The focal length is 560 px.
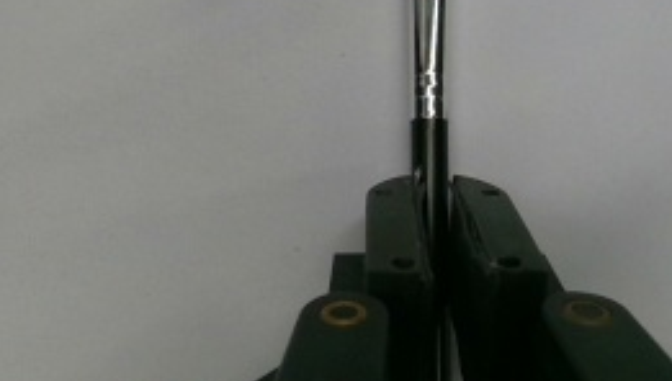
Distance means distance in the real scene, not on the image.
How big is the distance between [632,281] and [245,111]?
0.278ft

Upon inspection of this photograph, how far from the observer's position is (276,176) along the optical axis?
0.379ft

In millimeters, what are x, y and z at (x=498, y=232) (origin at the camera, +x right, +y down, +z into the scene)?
(23, 6, 79)

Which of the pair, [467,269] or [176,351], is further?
[176,351]

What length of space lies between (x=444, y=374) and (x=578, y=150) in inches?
2.12

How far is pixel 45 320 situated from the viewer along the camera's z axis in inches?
4.56

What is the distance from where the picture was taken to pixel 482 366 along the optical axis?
2.92 inches

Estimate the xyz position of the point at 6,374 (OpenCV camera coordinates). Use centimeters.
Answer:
(-6.5, 3.7, 11.5)

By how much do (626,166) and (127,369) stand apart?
10.7cm

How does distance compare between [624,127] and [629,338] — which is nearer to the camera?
[629,338]

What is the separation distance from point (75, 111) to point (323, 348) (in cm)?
8.6

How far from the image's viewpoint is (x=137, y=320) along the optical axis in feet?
0.374

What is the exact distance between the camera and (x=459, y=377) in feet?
0.291

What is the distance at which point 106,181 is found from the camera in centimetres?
11.9

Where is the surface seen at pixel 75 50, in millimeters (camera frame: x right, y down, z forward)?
(-55, -30, 124)

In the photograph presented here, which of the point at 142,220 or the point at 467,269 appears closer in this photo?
the point at 467,269

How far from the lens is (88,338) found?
0.375 feet

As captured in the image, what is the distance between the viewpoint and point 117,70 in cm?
12.2

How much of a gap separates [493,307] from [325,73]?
2.56 inches

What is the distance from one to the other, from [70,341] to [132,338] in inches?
0.49

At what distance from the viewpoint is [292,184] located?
115mm
